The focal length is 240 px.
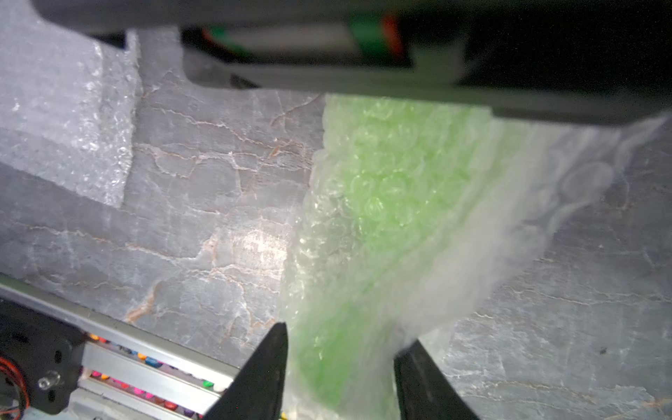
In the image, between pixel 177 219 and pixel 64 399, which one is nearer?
pixel 177 219

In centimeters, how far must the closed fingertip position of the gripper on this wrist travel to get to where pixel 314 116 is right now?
12.2

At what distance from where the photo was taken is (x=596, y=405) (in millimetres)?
162

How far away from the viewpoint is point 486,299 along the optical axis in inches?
6.30

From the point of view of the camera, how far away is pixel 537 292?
0.515 ft

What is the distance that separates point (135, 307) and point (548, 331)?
11.82 inches

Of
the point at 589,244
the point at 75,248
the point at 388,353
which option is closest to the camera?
the point at 388,353

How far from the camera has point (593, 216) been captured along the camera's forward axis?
149mm

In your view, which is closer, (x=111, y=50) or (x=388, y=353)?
(x=388, y=353)

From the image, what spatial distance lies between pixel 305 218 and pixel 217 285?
0.272ft

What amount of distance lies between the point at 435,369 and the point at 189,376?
0.21 meters

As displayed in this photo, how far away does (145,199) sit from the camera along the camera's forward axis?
0.565ft

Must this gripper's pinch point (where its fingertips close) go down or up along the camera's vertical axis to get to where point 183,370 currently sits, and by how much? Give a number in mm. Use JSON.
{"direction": "down", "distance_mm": 75}

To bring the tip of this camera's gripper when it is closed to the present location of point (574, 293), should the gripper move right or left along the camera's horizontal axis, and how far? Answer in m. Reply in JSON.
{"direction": "right", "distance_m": 0.155}

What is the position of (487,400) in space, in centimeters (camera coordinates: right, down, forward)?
(10.6, 13.0, 16.8)

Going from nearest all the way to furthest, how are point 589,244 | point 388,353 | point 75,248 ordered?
1. point 388,353
2. point 589,244
3. point 75,248

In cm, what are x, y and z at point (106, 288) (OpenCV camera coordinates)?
(-18.0, 6.1, 18.3)

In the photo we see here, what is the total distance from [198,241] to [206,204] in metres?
0.03

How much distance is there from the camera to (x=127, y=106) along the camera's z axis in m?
0.17

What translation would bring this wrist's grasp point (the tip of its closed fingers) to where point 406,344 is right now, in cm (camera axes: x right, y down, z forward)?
(2.3, -0.6, -1.4)

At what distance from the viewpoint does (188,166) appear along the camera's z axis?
167mm

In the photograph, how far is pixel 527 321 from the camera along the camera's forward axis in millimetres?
160

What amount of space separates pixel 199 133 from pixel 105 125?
0.07 meters

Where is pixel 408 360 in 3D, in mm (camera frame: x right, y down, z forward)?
(23, 47, 76)

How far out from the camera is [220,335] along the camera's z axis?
17.9 cm

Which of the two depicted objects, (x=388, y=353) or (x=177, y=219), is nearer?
(x=388, y=353)

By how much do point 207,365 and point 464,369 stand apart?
0.629 feet
